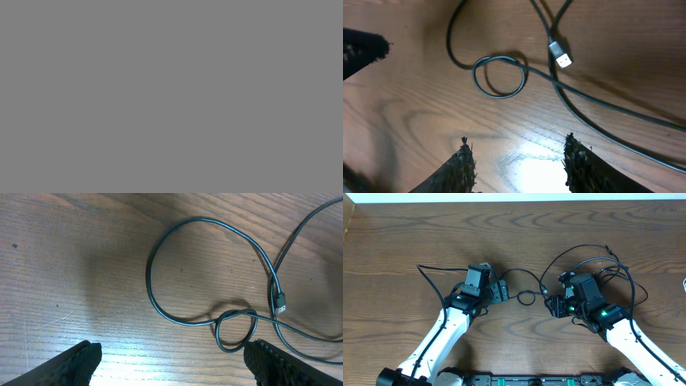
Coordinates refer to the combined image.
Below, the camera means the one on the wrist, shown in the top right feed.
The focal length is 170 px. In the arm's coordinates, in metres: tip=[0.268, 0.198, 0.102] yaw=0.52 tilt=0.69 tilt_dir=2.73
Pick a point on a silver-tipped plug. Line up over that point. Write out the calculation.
Silver-tipped plug: at (561, 55)
Where the gripper would land: (557, 136)
Gap right in the image: about 0.010 m
Gap up in the image: about 0.088 m
Image right, in the arm's axes = (cos(yaw), sin(yaw)) = (cos(0.52), sin(0.52)) = (0.868, 0.497)
Image up, in the arm's axes = (-sin(yaw), cos(yaw)) = (-0.497, 0.868)
Move = gap right * image right + gap up * image up = 0.010 * (0.868, 0.497) + 0.088 * (-0.497, 0.868) = (-0.035, 0.081) m
New position = tip + move = (0.268, 0.198) + (-0.035, 0.081) = (0.233, 0.279) m
Distance to move = sqrt((-0.035)^2 + 0.081^2) = 0.088 m
Lined up already (within 0.02 m)? 0.088 >= 0.02, so no
